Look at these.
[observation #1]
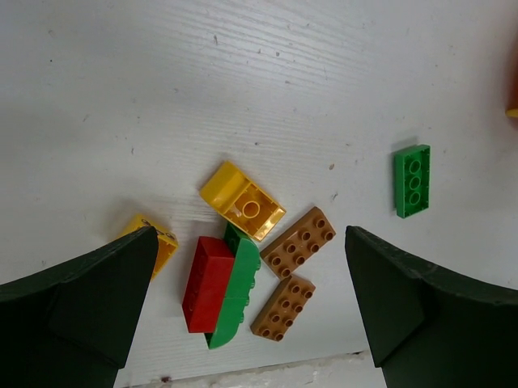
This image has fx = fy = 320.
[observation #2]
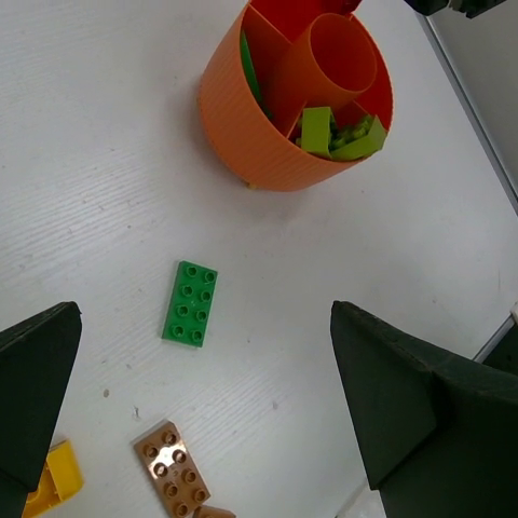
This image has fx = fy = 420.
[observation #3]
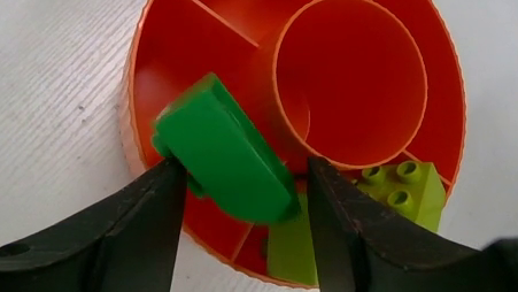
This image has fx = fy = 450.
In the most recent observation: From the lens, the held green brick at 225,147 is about 5.1 inches away.
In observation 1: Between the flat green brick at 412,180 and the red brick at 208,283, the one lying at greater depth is the flat green brick.
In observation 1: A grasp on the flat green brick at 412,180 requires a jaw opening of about 1.4 inches.
